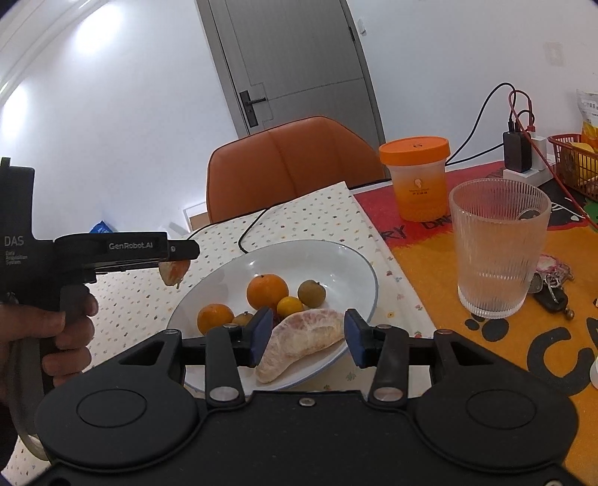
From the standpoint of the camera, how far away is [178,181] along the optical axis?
168.0 cm

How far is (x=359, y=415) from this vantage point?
0.050 metres

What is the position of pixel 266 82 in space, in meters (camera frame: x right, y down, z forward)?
(-0.247, -0.986, 1.459)

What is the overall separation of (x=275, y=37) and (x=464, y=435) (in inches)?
72.51

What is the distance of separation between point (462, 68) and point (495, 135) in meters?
0.249

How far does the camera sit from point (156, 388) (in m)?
0.053

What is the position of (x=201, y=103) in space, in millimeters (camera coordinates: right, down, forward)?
(-655, -889, 1477)

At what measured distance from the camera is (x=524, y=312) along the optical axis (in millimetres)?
187

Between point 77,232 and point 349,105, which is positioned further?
point 77,232

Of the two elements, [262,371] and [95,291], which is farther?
[95,291]

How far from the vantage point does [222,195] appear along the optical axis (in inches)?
24.97

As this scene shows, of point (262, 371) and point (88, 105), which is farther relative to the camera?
point (88, 105)

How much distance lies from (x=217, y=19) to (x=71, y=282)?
1.833 meters

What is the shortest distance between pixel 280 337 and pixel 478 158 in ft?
3.038

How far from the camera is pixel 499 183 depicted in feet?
0.633

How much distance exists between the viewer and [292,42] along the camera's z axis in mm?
1352

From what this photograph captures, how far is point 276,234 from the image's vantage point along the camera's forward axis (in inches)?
17.75
